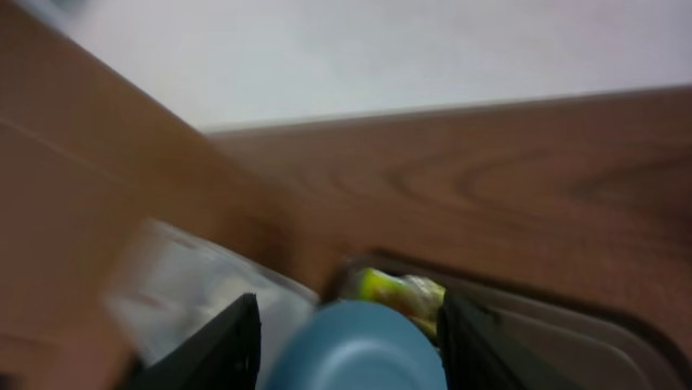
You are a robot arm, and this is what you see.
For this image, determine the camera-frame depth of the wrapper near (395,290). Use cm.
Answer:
33.5
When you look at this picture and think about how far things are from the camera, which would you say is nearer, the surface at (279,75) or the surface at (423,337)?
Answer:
surface at (423,337)
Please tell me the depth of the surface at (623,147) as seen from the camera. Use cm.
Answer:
29.5
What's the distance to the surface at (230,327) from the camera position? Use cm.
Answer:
7.4
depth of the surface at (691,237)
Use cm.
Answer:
24.1
